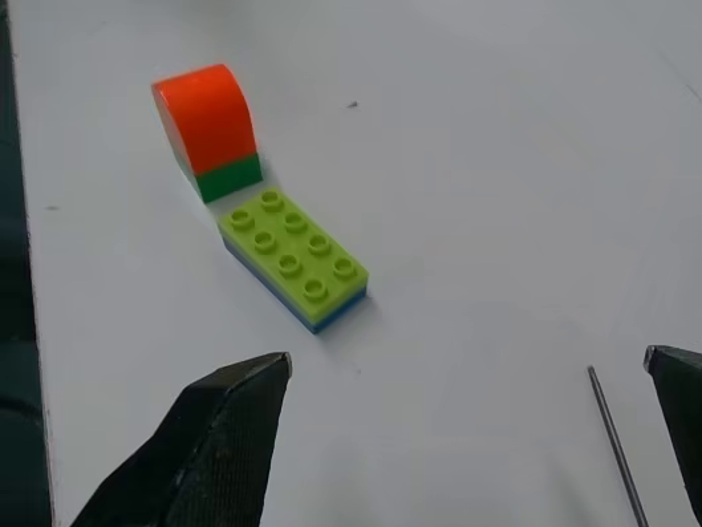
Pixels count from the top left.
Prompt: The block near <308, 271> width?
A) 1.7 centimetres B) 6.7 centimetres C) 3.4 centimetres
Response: C

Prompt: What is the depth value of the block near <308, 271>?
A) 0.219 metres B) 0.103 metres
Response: A

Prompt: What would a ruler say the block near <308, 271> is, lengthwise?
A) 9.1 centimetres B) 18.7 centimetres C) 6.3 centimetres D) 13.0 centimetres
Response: C

